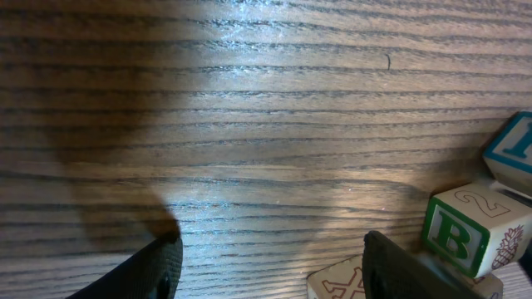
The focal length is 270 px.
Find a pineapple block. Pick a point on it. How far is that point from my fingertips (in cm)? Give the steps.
Where the fingertips would meet: at (264, 245), depth ≈ 9.5 cm
Pineapple block: at (477, 231), depth ≈ 11.5 cm
Forward = object depth − fingertip depth = 11.5 − 9.5 = 2.0 cm
Right of the fingertips ≈ 9.2 cm
Down from the fingertips ≈ 0.2 cm
Distance = √(forward² + right² + down²) = √(2.0² + 9.2² + 0.2²) = 9.4 cm
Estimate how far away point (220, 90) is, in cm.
8.2
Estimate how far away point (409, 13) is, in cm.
9.3
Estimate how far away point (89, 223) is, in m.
0.083
